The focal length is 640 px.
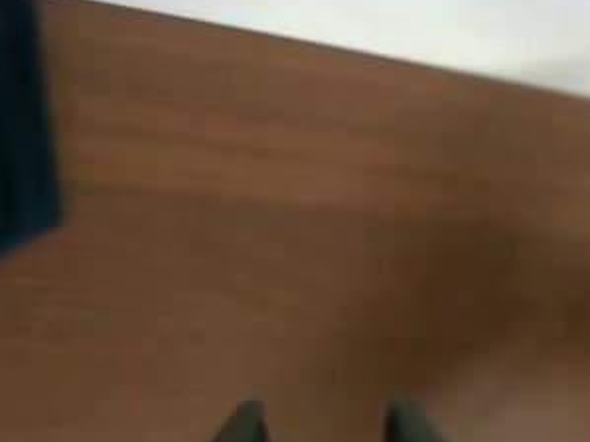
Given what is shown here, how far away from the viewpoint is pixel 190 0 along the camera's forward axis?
51.9 cm

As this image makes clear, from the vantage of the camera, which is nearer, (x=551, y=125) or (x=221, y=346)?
(x=221, y=346)

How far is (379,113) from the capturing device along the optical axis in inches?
22.65

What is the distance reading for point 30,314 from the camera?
452 millimetres

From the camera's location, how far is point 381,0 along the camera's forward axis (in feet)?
1.674

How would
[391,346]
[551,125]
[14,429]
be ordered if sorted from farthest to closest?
[551,125] → [391,346] → [14,429]

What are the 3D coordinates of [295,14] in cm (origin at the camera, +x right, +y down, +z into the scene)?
(0.1, -17.3, 53.3)

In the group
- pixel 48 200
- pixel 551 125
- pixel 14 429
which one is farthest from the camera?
pixel 551 125

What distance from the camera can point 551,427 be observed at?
544 mm

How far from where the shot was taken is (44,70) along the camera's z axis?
0.498 m

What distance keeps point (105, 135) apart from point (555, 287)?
41.5 centimetres

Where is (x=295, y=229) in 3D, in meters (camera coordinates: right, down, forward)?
(0.001, 0.007, 0.524)

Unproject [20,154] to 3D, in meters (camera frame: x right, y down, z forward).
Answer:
(-0.191, -0.047, 0.458)

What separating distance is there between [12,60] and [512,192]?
43.6 cm

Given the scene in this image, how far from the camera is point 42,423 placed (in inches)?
17.20

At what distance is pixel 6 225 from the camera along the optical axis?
44.6 centimetres

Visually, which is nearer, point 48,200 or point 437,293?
point 48,200

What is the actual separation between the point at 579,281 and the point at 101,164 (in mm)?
438

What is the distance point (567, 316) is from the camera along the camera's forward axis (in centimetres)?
57.8

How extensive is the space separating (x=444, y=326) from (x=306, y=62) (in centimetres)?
26.0

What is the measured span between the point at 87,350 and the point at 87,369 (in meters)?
0.013

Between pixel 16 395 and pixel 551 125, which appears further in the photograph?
pixel 551 125

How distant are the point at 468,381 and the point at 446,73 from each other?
288mm
